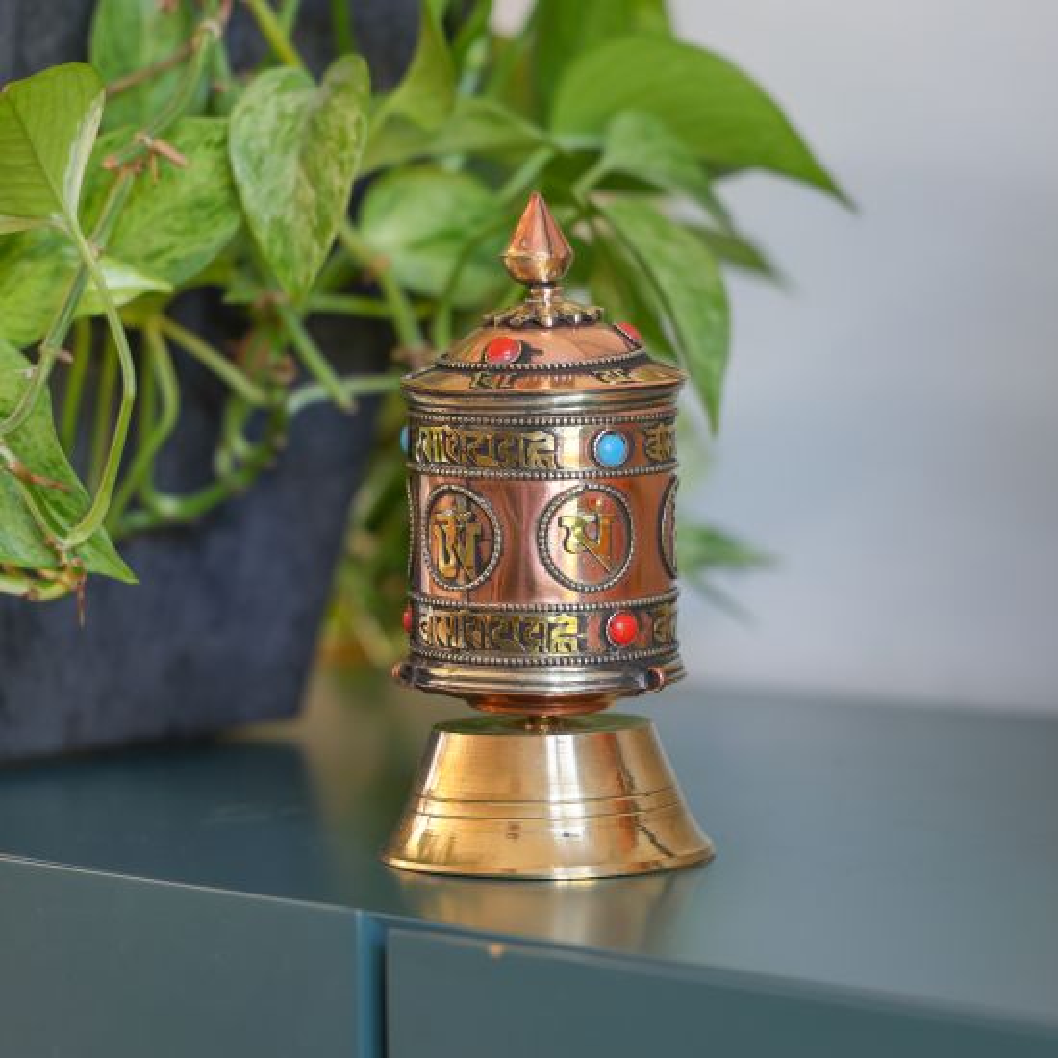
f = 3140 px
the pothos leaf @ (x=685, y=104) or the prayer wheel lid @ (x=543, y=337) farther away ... pothos leaf
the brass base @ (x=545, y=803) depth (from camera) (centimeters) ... 78.2
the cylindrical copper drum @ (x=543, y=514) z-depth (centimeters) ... 77.4
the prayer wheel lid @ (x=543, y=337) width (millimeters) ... 68
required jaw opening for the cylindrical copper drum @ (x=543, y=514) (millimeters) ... 65
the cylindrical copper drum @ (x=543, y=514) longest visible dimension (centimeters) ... 10.1
